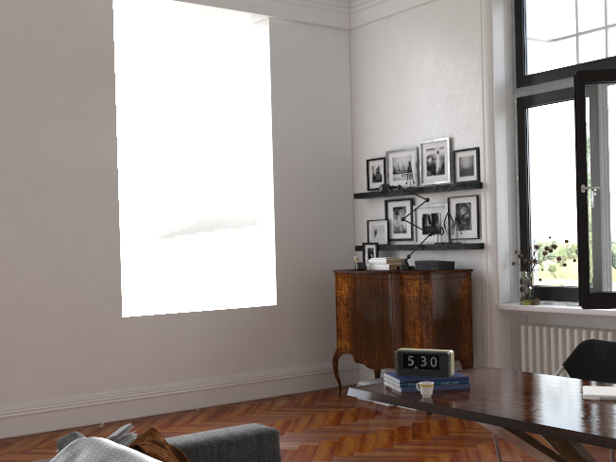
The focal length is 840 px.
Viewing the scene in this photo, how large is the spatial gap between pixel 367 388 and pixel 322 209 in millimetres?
4487

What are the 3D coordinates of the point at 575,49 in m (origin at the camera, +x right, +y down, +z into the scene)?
(2.16, -1.47, 7.00)

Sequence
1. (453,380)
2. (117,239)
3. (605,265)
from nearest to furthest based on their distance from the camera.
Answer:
(453,380) → (605,265) → (117,239)

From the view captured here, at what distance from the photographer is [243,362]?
7825 mm

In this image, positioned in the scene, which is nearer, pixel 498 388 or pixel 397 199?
pixel 498 388

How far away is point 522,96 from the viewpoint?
7372mm

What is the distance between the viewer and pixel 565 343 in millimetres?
6947

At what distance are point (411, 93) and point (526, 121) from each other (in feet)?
3.90

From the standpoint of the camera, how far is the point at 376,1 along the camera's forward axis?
836cm

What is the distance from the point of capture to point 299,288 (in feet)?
27.1

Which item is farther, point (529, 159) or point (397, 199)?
point (397, 199)

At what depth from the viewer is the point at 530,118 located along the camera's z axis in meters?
7.34

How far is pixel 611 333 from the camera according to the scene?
259 inches

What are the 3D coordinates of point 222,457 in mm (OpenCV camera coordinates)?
(-363, 963, 3516)

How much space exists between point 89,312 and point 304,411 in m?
2.05

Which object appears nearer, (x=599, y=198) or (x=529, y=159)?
(x=599, y=198)

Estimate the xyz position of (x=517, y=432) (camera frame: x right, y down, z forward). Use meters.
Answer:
(0.93, 0.90, 3.78)

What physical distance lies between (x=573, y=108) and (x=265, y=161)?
2853mm

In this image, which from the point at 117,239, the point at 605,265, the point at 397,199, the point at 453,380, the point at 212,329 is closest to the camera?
the point at 453,380

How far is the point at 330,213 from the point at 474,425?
9.06 ft

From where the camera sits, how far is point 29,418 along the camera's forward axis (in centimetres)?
653

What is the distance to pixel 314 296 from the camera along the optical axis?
8.37 m

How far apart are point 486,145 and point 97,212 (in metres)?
3.36
